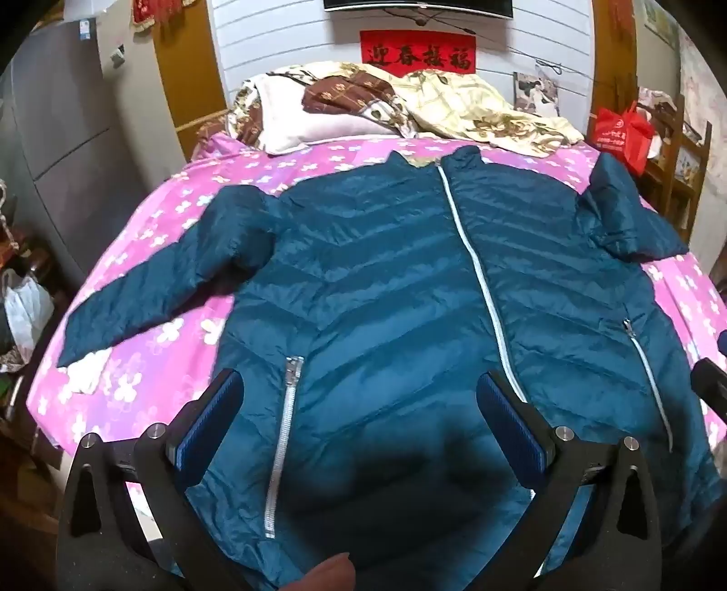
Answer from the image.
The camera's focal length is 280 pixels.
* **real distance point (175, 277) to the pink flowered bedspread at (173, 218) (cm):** 30.1
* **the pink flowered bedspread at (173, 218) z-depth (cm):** 49.4
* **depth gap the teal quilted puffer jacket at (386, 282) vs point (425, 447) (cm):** 11.1
